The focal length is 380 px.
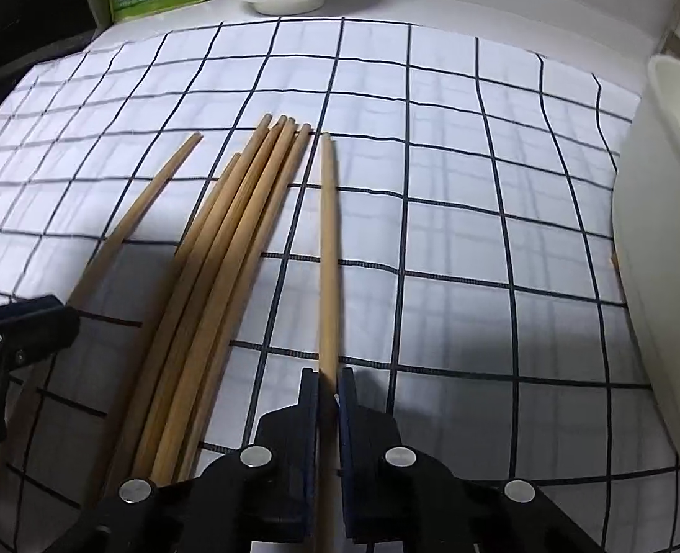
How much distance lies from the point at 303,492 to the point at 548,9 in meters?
0.48

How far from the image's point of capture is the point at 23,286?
14.5 cm

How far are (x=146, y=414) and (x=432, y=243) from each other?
5.17 inches

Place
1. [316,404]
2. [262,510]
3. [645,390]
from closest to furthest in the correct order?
[262,510] → [316,404] → [645,390]

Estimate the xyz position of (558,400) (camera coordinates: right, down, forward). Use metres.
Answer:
(0.085, 0.046, 0.124)

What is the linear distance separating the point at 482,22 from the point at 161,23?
324 mm

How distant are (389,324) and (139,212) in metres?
0.13

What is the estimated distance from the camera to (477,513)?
0.211 feet

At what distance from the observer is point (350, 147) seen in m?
0.19

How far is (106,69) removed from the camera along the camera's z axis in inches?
9.35

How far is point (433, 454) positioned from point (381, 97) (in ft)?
0.62

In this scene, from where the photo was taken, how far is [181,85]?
0.22m

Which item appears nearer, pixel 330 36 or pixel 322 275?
pixel 322 275

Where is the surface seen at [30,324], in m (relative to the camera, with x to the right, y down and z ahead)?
(-0.111, 0.016, 0.103)

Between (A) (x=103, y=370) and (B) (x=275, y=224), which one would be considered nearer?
(A) (x=103, y=370)

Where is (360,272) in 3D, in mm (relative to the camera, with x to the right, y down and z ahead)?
(8, -2, 150)

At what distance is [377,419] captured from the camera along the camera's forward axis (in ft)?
0.31

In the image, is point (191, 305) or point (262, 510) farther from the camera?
point (191, 305)

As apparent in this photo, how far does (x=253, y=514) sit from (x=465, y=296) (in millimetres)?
113

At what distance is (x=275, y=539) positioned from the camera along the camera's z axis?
6.2 cm

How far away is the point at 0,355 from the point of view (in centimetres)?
8.2

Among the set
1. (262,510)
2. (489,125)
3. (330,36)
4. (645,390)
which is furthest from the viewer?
(330,36)

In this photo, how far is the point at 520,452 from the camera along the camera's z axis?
0.379 feet
